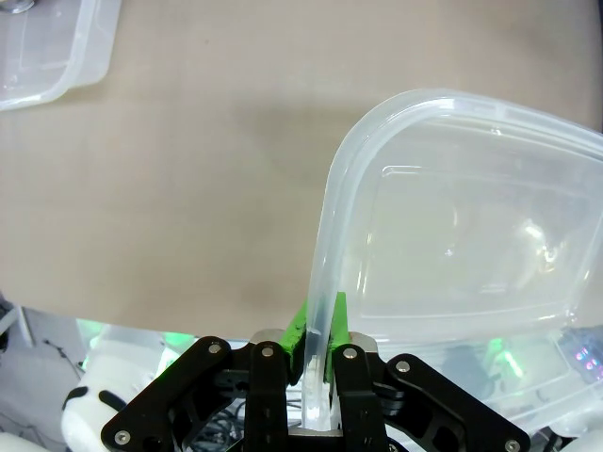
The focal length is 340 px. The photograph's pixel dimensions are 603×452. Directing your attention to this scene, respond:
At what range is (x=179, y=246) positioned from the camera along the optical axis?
0.352 metres

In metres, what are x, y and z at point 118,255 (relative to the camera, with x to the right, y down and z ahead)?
(-0.192, 0.024, 0.340)

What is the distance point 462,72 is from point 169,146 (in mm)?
331

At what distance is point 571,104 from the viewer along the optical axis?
0.365 meters

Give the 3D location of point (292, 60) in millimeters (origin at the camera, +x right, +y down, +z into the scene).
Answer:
(-2, -178, 323)

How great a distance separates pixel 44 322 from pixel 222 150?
1404mm

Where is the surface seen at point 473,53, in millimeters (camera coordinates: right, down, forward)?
(208, -209, 320)

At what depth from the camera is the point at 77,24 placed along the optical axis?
0.855 ft

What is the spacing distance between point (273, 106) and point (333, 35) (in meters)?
0.105

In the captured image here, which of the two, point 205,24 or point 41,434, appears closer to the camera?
point 205,24

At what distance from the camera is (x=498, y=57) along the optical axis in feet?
1.075

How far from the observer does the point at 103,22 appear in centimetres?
26.7

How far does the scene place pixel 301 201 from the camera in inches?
14.37

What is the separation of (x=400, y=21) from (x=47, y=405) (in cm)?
206.1

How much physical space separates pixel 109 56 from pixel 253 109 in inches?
6.50

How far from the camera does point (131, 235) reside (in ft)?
1.109

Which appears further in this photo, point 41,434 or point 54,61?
point 41,434

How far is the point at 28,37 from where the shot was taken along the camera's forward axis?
248mm

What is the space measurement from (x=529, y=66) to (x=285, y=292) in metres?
0.434

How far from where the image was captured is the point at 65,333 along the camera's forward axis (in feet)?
3.979

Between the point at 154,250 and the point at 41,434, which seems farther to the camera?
the point at 41,434
